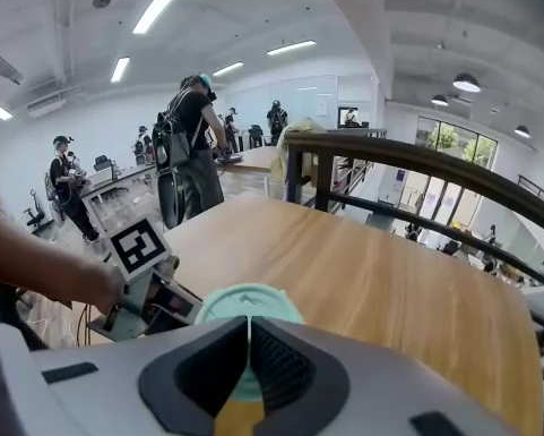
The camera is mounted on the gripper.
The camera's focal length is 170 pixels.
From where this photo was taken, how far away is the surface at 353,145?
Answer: 55.7 cm
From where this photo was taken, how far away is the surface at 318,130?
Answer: 68.9 cm
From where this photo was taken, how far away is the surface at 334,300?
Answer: 31.6 cm
